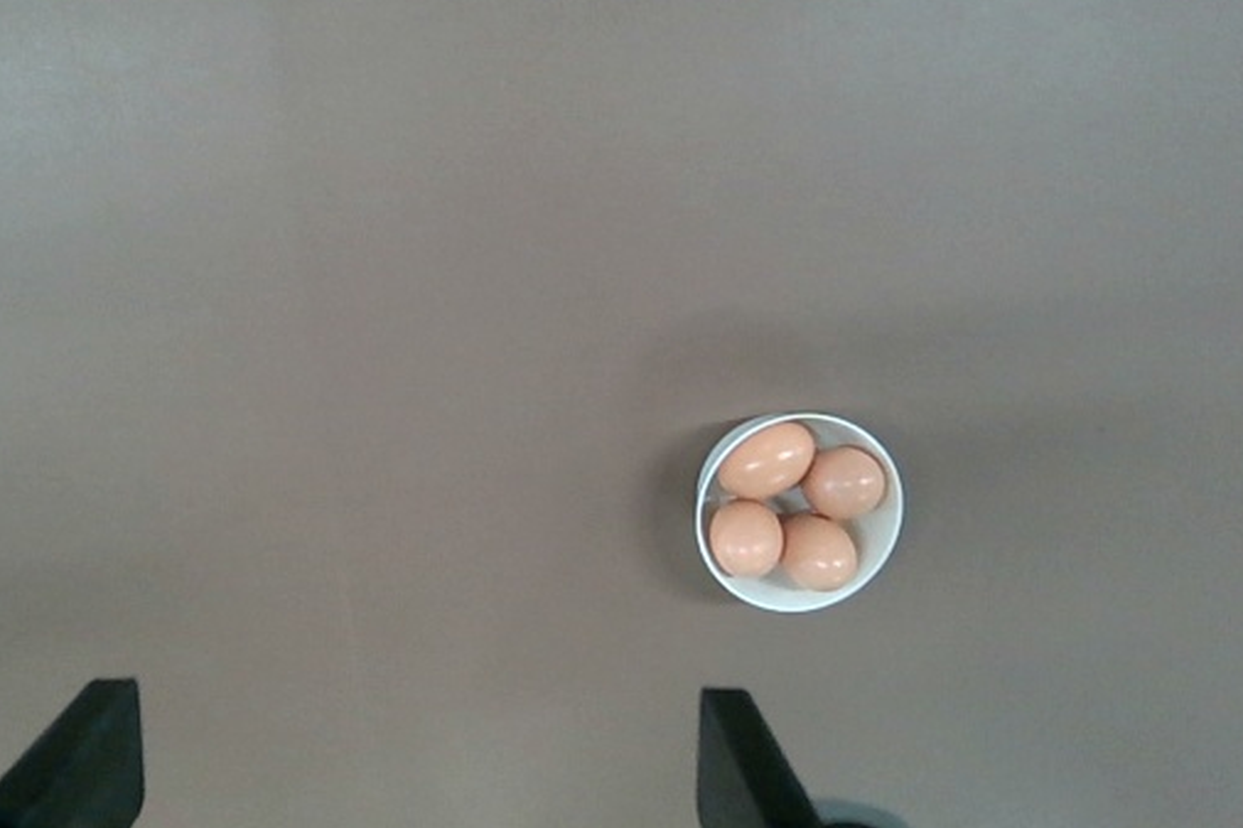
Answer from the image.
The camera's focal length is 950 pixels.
open gripper how much for the small tan-orange oval egg at (770,460) (centimeters)? Just the number.
3.5

What's the depth of the bowl in this frame (centimeters)? Just the number.
55.1

How long is the small tan-orange oval egg at (770,460), as best you can tell (centimeters)? Just the number.
5.8

